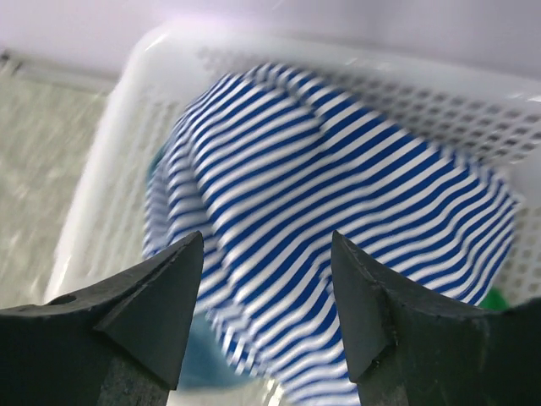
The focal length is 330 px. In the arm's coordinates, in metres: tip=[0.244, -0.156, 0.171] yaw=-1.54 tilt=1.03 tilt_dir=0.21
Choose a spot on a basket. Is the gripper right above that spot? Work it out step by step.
Basket: pixel (101, 144)
Going straight down, the gripper lands at: (293, 243)
Error right in the image ≈ -0.155 m
Error up in the image ≈ 0.077 m
Image right, in the arm's axes = (cos(yaw), sin(yaw)) = (cos(-1.54), sin(-1.54)) = (0.031, -1.000)
Image up, in the arm's axes = (-sin(yaw), cos(yaw)) = (1.000, 0.031)
Move = error right * image right + error up * image up = -0.155 * (0.031, -1.000) + 0.077 * (1.000, 0.031) = (0.072, 0.157) m
Target = tip + move = (0.244, -0.156) + (0.072, 0.157) = (0.316, 0.001) m
Distance to move = sqrt(0.072^2 + 0.157^2) = 0.173 m
Lined up (within 0.02 m)? 0.173 >= 0.02, so no
